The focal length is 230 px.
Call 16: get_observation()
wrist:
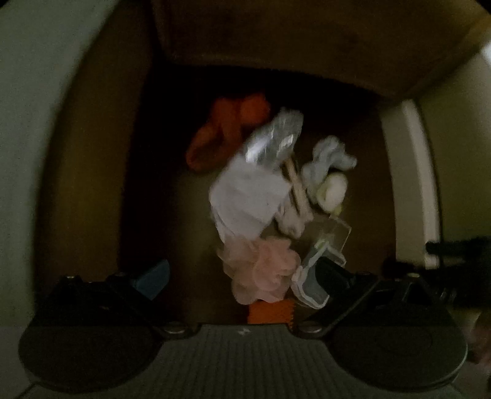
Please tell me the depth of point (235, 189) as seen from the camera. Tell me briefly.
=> It's about 0.326 meters away.
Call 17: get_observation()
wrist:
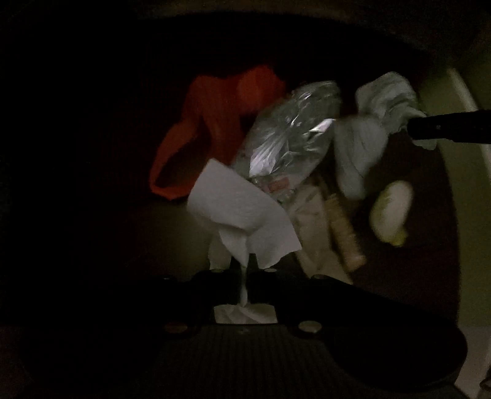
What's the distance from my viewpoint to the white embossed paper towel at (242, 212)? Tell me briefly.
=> I'd estimate 0.127 meters.
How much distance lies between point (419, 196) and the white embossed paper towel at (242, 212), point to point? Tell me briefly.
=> Estimated: 0.300 meters.
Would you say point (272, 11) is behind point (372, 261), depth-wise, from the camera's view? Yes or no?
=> No.
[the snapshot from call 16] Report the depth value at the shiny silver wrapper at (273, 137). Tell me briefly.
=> Depth: 0.337 meters.
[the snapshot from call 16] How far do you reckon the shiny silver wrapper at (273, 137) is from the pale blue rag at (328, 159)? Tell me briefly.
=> Somewhere around 0.107 meters.
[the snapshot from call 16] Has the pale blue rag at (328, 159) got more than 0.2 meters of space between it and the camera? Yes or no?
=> Yes.
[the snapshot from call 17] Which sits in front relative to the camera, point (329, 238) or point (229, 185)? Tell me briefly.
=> Point (229, 185) is closer.
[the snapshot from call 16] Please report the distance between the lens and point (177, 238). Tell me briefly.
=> Roughly 0.360 meters.
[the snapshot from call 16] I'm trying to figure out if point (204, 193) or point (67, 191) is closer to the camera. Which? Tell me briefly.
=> Point (67, 191) is closest.
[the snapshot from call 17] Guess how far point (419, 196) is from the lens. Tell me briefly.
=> I'd estimate 0.266 meters.
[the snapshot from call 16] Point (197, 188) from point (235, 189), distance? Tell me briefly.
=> Straight line: 0.085 meters.
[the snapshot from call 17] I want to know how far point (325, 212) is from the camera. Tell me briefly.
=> Maybe 0.244 meters.
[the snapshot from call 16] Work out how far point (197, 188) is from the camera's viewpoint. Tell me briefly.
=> The depth is 0.379 meters.
